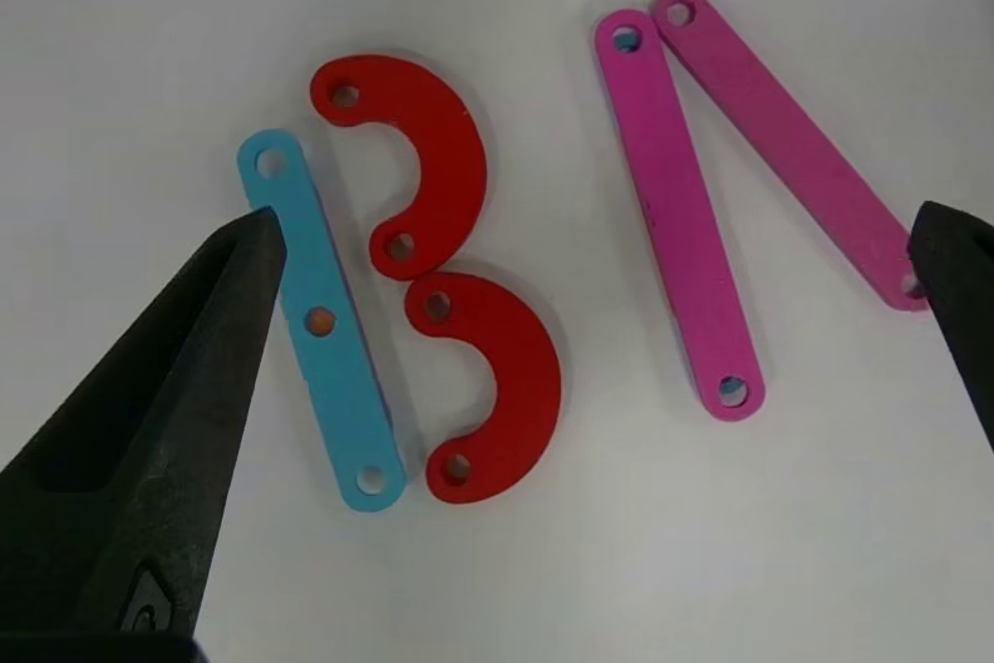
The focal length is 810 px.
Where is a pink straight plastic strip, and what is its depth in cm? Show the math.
Position in the image: (675, 202)
Opposite edges: (617, 13), (739, 418)
Size in the image = √((739 − 617)² + (418 − 13)²) = 423 px
Physical size ≈ 13.2 cm
Depth = focal length × physical size / size in the image = 810 × 13.2 / 423 = 25.3 cm
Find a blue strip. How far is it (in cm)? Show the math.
Position in the image: (334, 359)
Opposite edges: (261, 132), (382, 508)
Size in the image = √((382 − 261)² + (508 − 132)²) = 395 px
Physical size ≈ 12.0 cm
Depth = focal length × physical size / size in the image = 810 × 12.0 / 395 = 24.6 cm
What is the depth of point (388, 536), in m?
0.258
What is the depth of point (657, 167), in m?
0.252
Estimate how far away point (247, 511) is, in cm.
25.7
